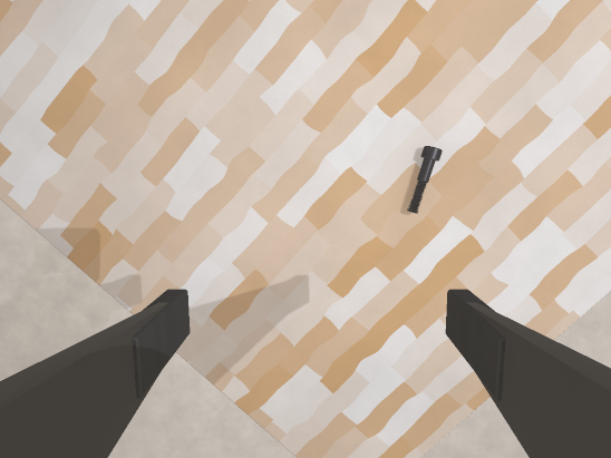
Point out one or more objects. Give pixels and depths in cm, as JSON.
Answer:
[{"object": "bolt", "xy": [424, 175], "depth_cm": 21.2}]

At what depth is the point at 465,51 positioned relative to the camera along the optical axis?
20.3 centimetres

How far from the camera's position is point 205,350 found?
259 millimetres

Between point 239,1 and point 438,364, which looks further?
point 438,364

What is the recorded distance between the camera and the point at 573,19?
0.195 meters

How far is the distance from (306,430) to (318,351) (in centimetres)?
6.8

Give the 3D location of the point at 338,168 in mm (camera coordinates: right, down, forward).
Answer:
(24, -44, 224)

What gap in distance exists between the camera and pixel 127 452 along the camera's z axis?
1030mm

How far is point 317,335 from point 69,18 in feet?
0.952

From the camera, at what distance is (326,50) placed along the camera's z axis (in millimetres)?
209

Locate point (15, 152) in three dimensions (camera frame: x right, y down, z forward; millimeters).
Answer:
(-216, -58, 237)

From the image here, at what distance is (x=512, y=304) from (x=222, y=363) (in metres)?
0.223

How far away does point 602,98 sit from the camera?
203 millimetres

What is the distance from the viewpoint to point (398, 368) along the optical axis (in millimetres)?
251

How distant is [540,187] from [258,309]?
0.221 metres

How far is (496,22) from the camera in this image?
0.198 m
